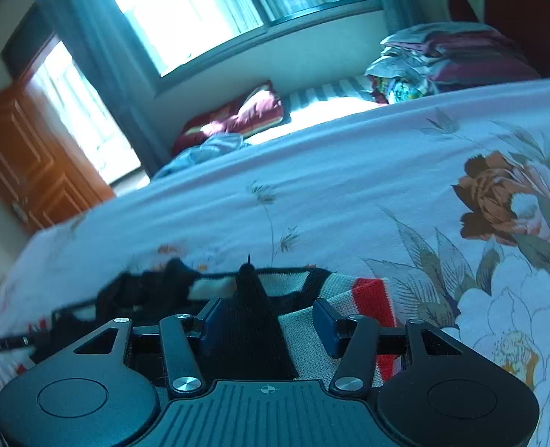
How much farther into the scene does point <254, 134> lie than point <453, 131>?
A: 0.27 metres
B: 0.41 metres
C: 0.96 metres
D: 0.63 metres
C
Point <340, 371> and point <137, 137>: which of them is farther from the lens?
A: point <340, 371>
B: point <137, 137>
B
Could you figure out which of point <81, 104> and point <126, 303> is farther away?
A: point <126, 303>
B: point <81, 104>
B
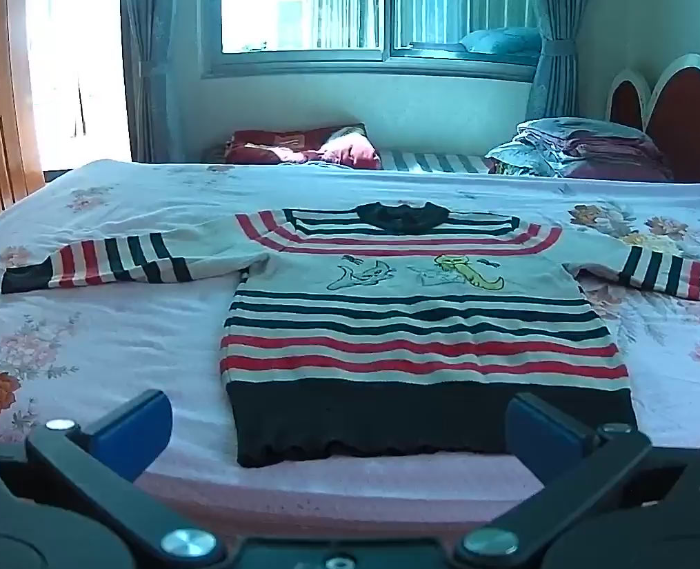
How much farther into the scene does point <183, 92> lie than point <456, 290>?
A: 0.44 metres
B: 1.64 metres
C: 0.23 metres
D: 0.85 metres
B
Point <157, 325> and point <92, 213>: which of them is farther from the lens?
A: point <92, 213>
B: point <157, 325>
A
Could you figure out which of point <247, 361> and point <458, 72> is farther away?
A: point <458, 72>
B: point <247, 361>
A
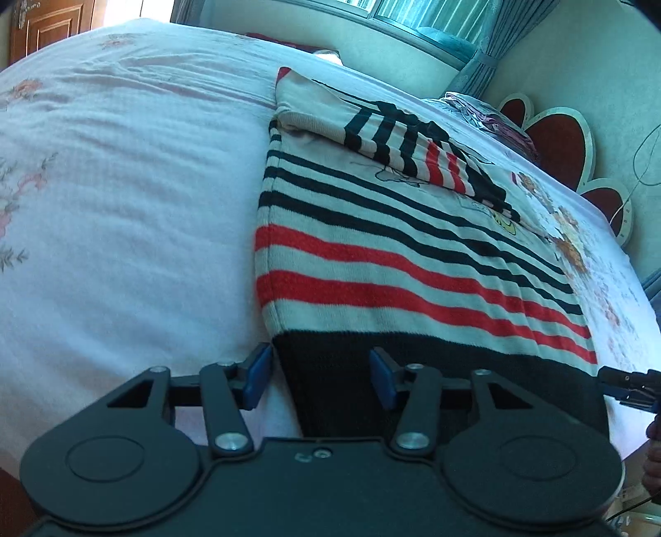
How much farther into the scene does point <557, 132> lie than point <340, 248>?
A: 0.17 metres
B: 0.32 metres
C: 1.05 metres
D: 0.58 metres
C
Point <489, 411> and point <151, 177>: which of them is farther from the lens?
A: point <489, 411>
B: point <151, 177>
B
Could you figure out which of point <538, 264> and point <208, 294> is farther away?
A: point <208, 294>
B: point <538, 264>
B
